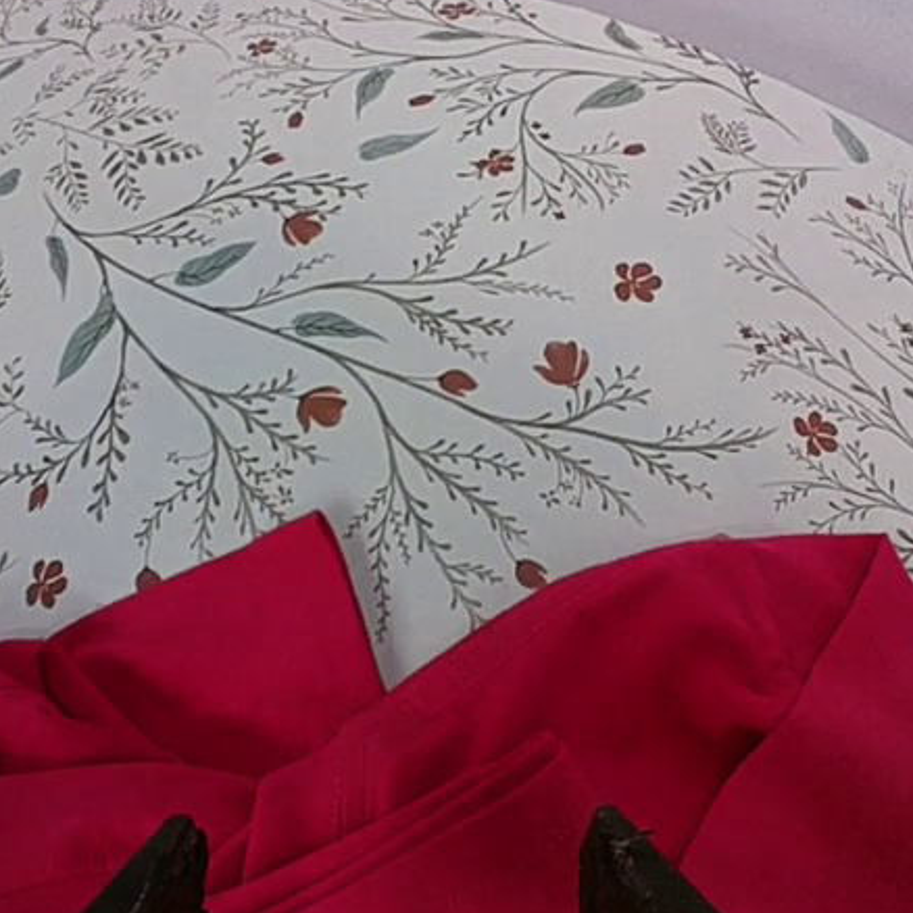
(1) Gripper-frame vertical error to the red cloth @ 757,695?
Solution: It's 22 millimeters down.
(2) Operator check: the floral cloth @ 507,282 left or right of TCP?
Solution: I'm going with right.
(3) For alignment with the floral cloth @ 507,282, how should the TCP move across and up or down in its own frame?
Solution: Go 39 millimeters right and 52 millimeters up.
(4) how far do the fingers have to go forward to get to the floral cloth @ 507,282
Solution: Close to 163 millimeters.
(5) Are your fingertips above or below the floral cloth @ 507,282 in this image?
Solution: In the image, the fingertips are below the floral cloth @ 507,282.
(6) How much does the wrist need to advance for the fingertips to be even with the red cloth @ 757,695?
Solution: About 50 millimeters along the axis.
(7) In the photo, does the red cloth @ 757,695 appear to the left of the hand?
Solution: No.
